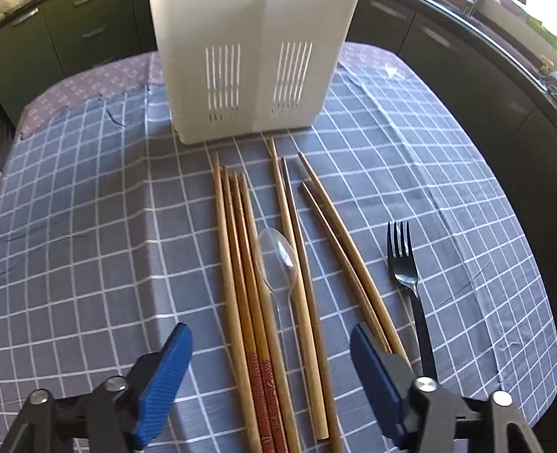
Input: Depth difference? the surface at [258, 167] vs. the surface at [208, 347].
Output: about 7.3cm
Input: I need to know which of the surface at [85, 95] and the surface at [292, 97] is farther from the camera.
Output: the surface at [85, 95]
Input: How far is the surface at [292, 97] from the surface at [431, 343]?
Output: about 22.9cm
Input: Nearer to camera: the surface at [401, 32], or the surface at [431, 343]?
Output: the surface at [431, 343]
Input: Work out how far the surface at [118, 433] is from the camera's viewpoint.
Output: about 4.6cm
Input: how far away is the surface at [401, 32] from the surface at [85, 95]
Output: about 81.0cm
